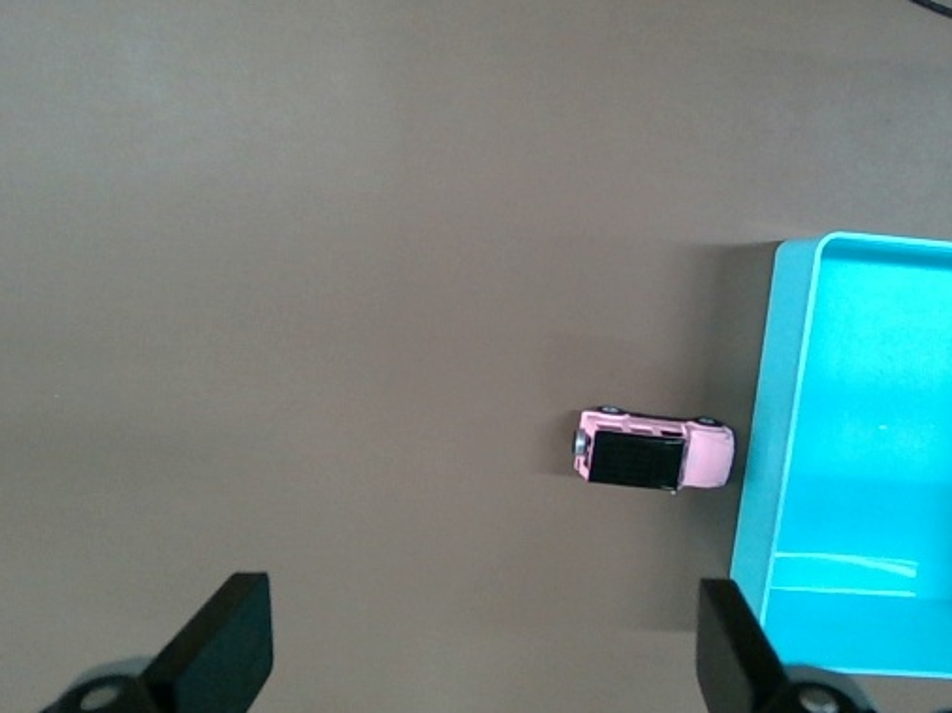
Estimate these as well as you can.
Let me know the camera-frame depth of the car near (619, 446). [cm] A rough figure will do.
Looking through the camera, the car near (619, 446) is about 55 cm away.
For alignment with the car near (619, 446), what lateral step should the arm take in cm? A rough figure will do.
With respect to the gripper tips, the lateral displacement of the car near (619, 446) is 8 cm to the right.
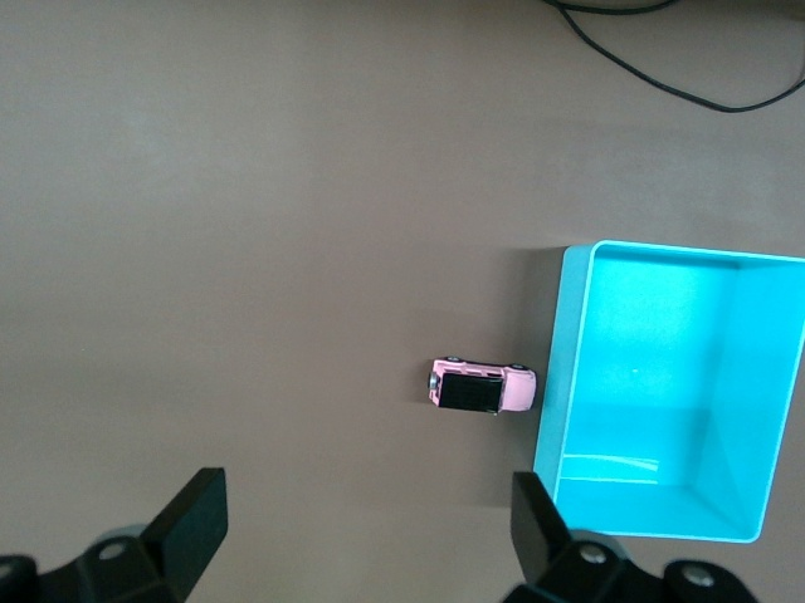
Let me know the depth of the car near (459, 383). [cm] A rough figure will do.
Looking through the camera, the car near (459, 383) is about 55 cm away.
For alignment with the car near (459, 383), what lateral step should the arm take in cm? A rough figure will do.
With respect to the gripper tips, the lateral displacement of the car near (459, 383) is 8 cm to the right.
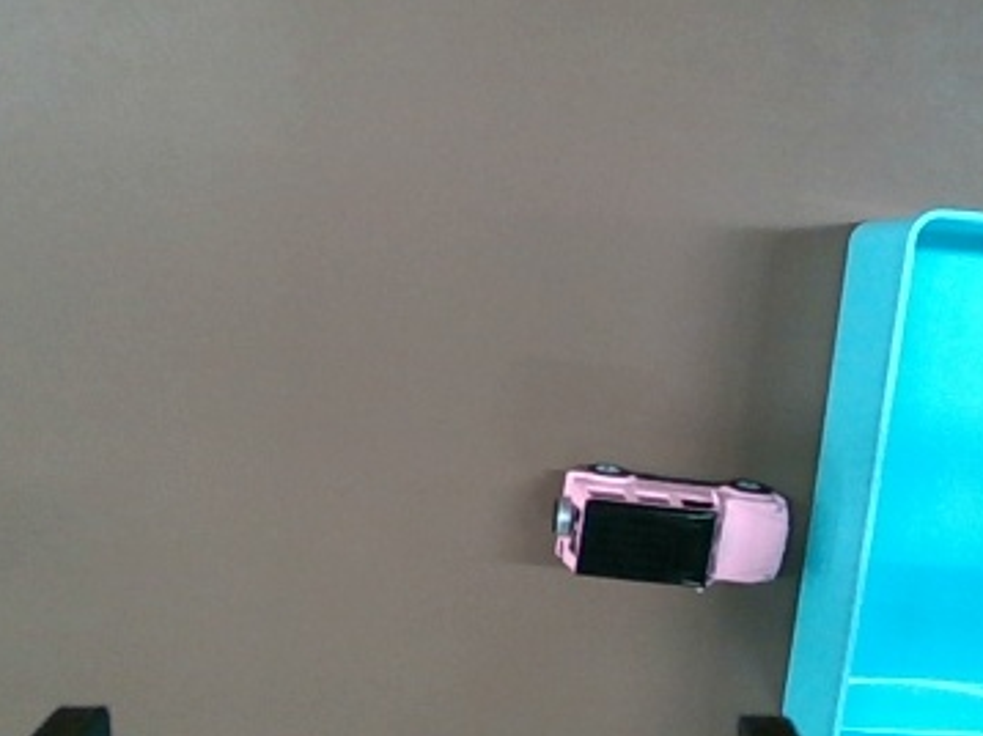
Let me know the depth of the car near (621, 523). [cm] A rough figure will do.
Looking through the camera, the car near (621, 523) is about 55 cm away.
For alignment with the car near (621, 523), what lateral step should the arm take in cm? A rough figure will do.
With respect to the gripper tips, the lateral displacement of the car near (621, 523) is 8 cm to the right.
